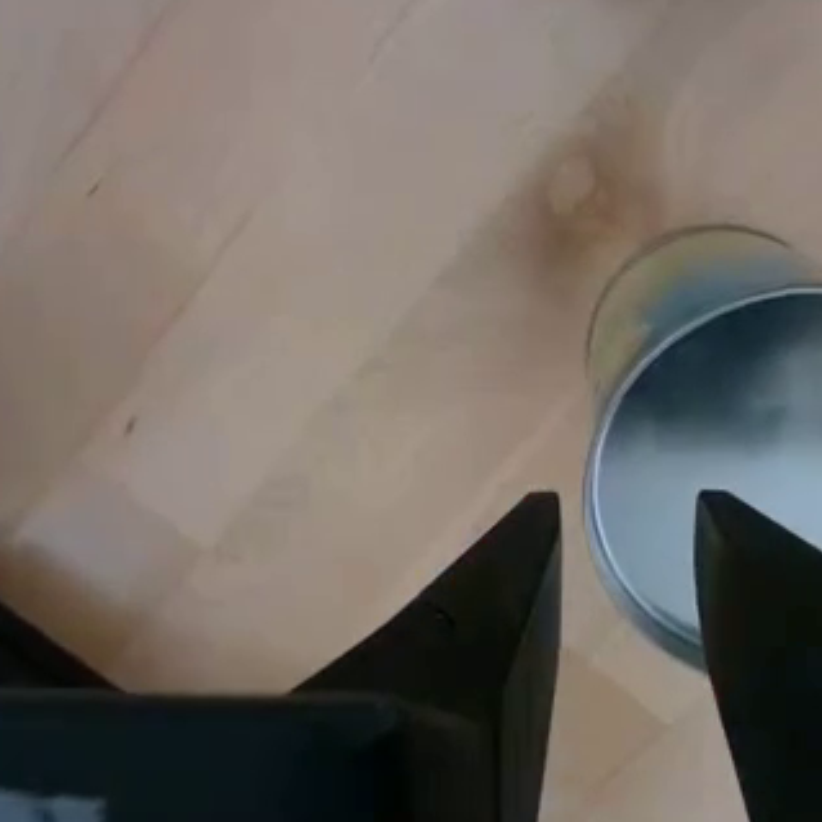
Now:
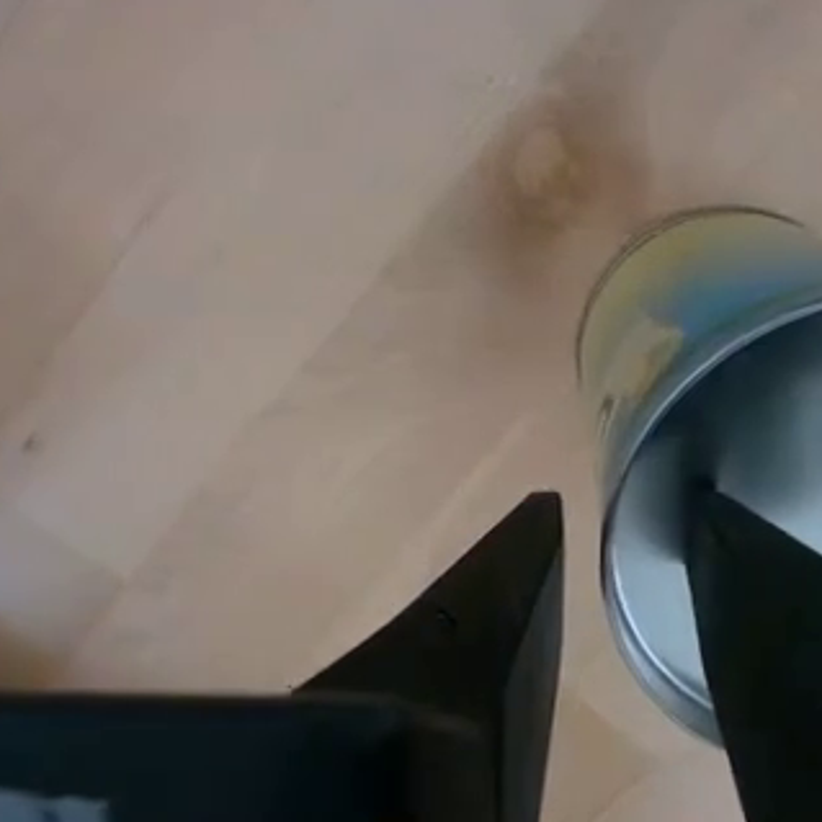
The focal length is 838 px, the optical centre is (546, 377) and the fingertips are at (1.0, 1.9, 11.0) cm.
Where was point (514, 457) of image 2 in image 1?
[553, 439]
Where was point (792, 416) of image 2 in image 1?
[744, 397]
